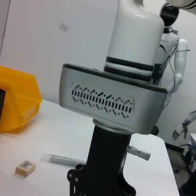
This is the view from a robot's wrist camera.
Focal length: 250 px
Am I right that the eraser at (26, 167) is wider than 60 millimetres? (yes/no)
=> No.
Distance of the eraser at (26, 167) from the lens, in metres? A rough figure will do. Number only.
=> 0.43
